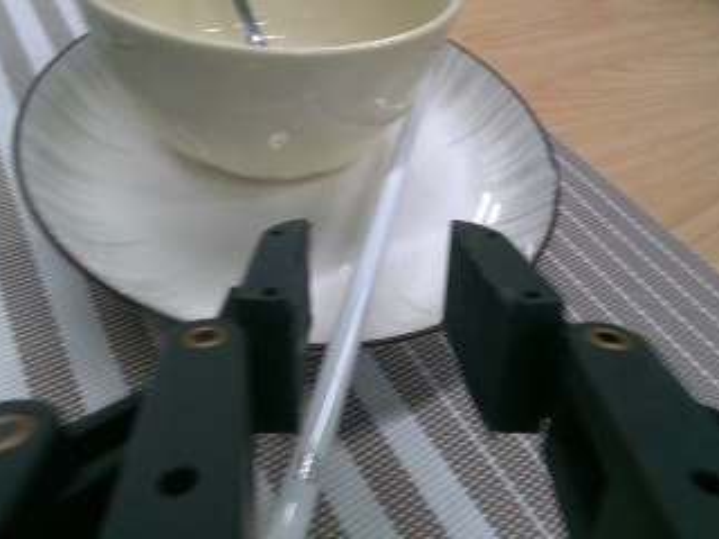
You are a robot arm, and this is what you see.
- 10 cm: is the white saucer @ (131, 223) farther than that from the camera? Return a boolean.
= True
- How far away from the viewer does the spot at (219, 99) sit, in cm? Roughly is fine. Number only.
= 13
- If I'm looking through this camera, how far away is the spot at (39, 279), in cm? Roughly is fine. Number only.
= 15
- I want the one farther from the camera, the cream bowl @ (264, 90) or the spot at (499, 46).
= spot at (499, 46)
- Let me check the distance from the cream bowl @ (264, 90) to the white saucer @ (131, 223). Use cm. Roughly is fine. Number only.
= 7
